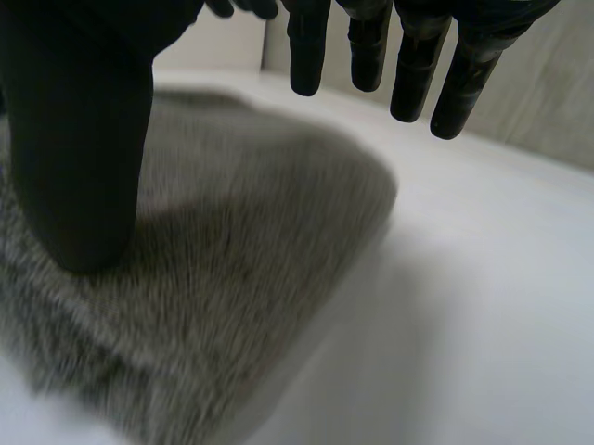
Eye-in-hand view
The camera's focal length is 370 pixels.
From where the camera stands, is the spot at (380, 131) or the spot at (264, 33) closer?

the spot at (380, 131)

Of the spot at (446, 206) and the spot at (541, 279), which lies nearer to the camera?

the spot at (541, 279)

depth of the spot at (522, 160)

about 21.0 inches

How far is the spot at (493, 312) from where the picture was taken?

about 9.3 inches

How far off is the spot at (504, 159) from whoever took this picture?

about 20.9 inches

